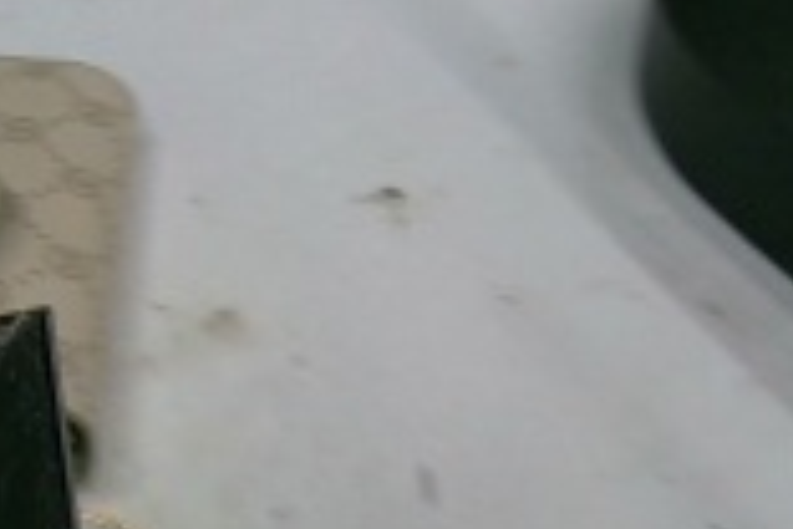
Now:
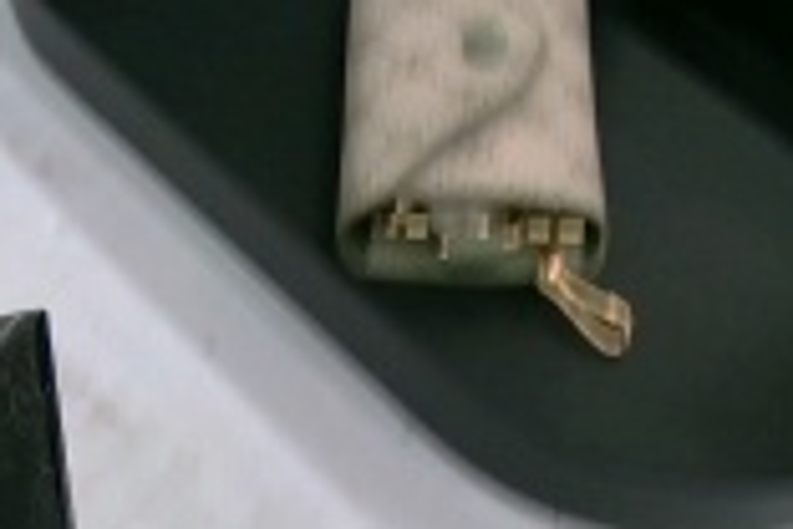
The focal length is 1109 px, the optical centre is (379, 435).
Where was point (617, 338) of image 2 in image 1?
out of view
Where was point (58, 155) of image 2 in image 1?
[727, 296]
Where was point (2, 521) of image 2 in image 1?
on the gripper
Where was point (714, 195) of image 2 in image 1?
out of view
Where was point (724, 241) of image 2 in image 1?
out of view
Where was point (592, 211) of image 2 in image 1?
out of view
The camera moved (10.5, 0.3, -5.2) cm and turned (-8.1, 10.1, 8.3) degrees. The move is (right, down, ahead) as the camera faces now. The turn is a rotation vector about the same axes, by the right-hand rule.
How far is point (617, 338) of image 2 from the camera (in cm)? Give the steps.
In image 1: out of view, so can't triangulate
Estimated depth: about 25.6 cm
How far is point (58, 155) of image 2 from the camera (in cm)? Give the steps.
In image 1: (727, 296)
Lens distortion: small
Without the rotation = (727, 296) rotated by (8.1, -10.1, -8.3) degrees = (495, 106)
Shift in x = 495 - 58 = 437 px
Pixels from centre = 495 - 379 = 116 px
Depth = (focal length * move right - pixels from centre * move ahead) / shift = (1109 * 10.5 - 116 * (-5.2)) / 437 = (11644.5 - (-603.2)) / 437 = 12247.7 / 437 = 28.0 cm
